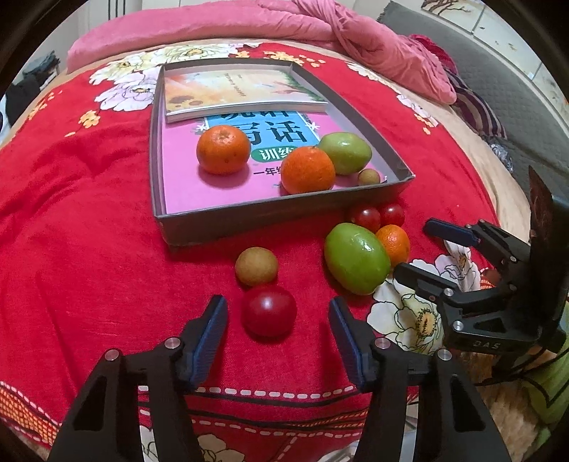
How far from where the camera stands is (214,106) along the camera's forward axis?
0.632 feet

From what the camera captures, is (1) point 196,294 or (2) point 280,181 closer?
(1) point 196,294

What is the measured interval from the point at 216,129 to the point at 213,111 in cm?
8.1

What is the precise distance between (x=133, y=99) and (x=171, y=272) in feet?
0.83

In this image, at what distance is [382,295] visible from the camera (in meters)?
0.16

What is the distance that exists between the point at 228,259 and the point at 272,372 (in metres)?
0.08

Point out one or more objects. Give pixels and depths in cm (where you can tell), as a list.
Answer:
- red tomato (269, 311): 11.6 cm
- box (285, 210): 14.4 cm
- small brown fruit (256, 267): 13.0 cm
- red blanket (89, 213)

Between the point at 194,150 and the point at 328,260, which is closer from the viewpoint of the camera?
the point at 328,260

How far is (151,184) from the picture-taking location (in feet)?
0.37

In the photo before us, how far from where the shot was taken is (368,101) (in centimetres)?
30.7

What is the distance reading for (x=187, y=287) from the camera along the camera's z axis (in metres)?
0.12

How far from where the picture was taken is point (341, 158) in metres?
0.17

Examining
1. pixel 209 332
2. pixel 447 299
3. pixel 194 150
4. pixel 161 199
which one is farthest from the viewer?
pixel 194 150

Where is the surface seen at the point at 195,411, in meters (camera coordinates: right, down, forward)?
(-0.050, 0.099, 0.094)

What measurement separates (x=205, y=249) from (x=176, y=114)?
153 mm

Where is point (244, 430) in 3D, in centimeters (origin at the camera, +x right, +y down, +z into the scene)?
(-2.2, 11.5, 9.7)

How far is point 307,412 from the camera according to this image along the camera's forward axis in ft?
0.36

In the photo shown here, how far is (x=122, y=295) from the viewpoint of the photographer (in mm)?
110
